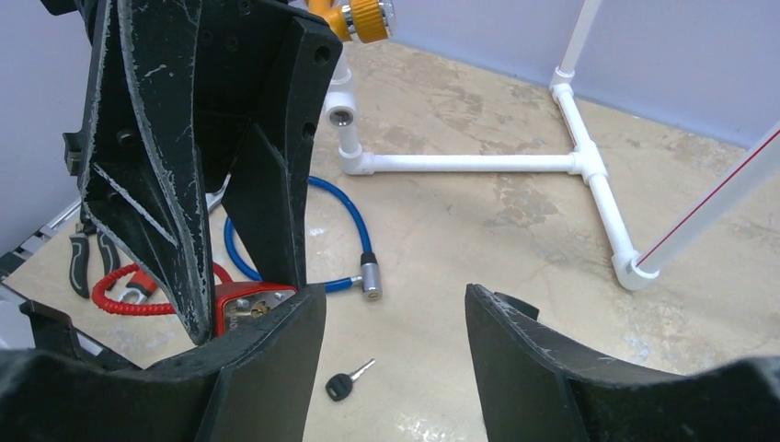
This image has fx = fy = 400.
Operator: Could you estimate how far the key near (339, 384) is from the camera?
a. 3.1 inches
b. 9.8 inches
c. 17.4 inches
d. 5.5 inches
Robot: c.
Operator: Would lining up on the key near (339, 384) mean heading right?
a. Yes
b. No
Robot: b.
